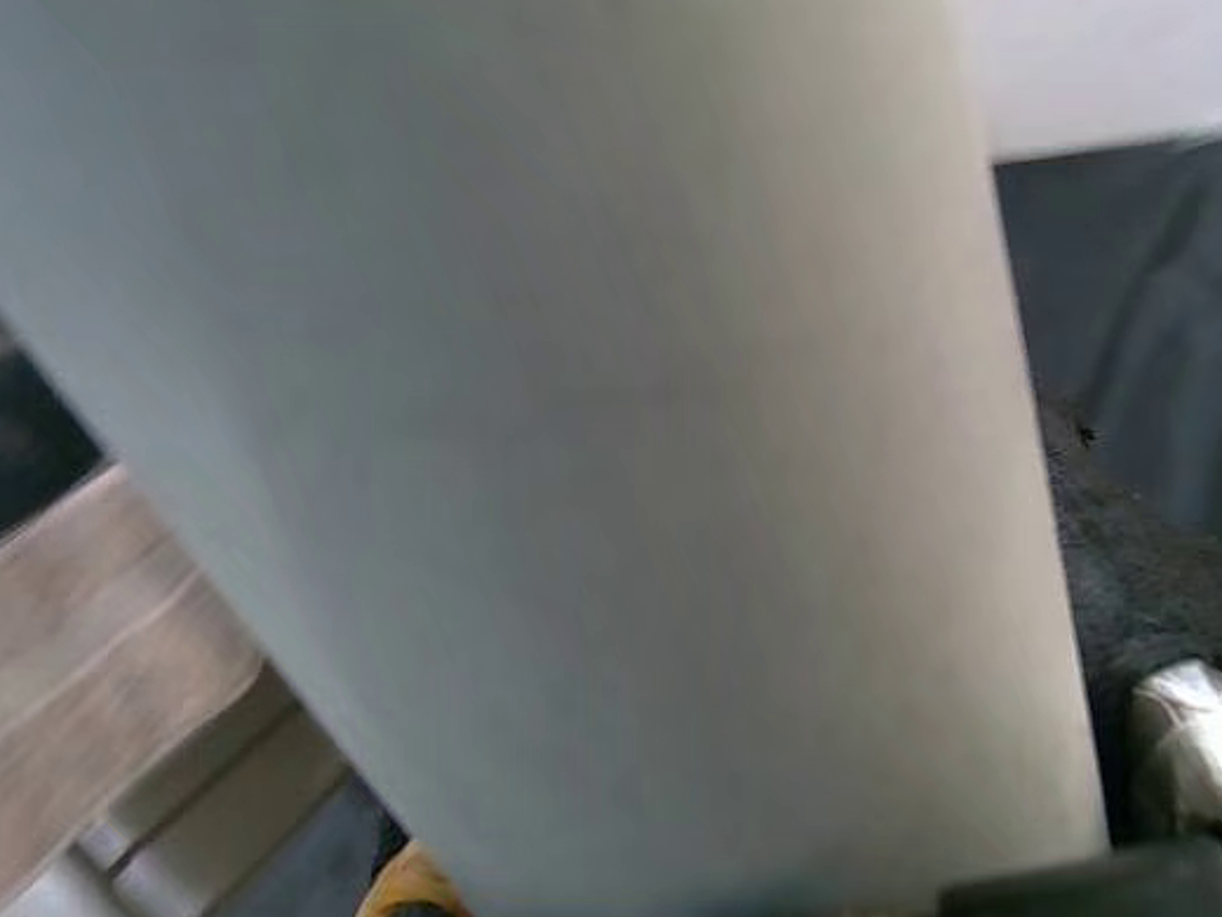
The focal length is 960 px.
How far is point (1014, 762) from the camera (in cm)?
6.7
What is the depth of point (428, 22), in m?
0.042
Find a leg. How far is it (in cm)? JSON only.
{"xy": [591, 389], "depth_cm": 4.9}
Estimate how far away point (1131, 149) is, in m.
0.518
